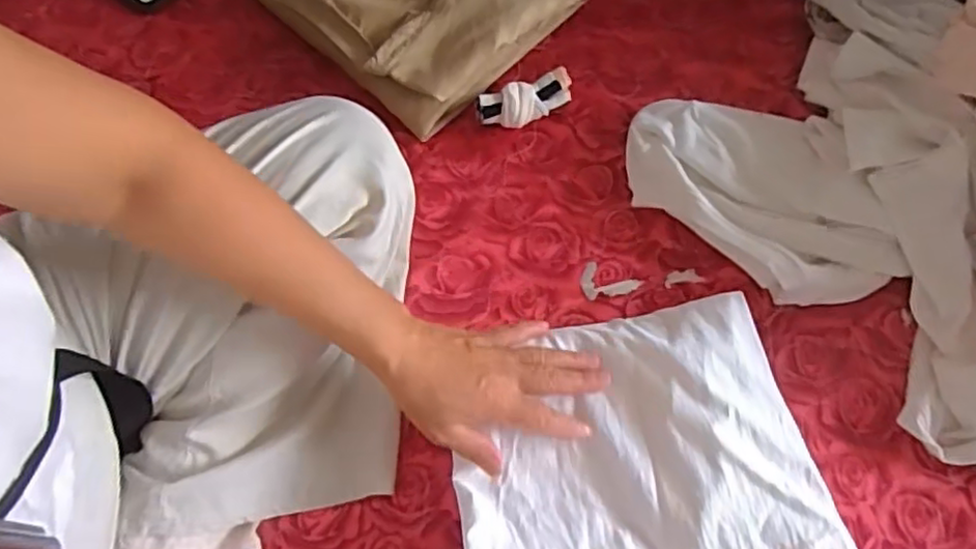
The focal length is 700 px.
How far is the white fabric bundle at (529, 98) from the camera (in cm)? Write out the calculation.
Endpoints: (477, 118), (571, 82)
Real size ≈ 9.4 cm
Size in pixels = √((571 − 477)² + (118 − 82)²) = 101 px
Depth = focal length × real size / size in pixels = 700 × 9.4 / 101 = 65.1 cm
